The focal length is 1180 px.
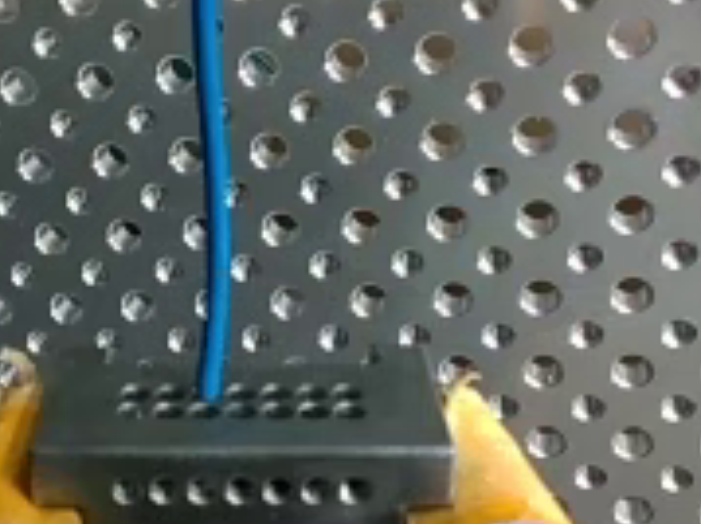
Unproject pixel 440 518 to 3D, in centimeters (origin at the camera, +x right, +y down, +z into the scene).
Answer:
(0.9, 2.5, 11.5)

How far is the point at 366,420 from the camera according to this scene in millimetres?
117

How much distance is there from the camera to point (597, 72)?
26.1 centimetres

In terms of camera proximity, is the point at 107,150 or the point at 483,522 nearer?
the point at 483,522

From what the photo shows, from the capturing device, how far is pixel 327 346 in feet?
0.98

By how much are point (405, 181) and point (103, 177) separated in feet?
0.24

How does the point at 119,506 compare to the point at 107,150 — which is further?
the point at 107,150

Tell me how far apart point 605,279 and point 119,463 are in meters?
0.19

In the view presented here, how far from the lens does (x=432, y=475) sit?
114mm

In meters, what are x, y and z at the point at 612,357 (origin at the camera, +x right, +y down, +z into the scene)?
(0.062, 0.023, 0.290)

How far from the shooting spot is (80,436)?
0.11 m

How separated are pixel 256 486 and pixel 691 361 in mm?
196

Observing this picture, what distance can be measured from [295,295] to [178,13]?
0.250 ft

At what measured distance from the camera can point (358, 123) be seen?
0.895 feet

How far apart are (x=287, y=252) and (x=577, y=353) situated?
0.07 m

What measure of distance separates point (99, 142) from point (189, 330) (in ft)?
0.18

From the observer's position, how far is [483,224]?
0.918 ft

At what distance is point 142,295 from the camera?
300mm

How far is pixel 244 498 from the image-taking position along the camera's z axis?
0.374 feet

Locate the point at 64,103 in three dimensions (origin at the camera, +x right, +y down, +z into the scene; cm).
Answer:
(-6.9, -3.8, 28.0)
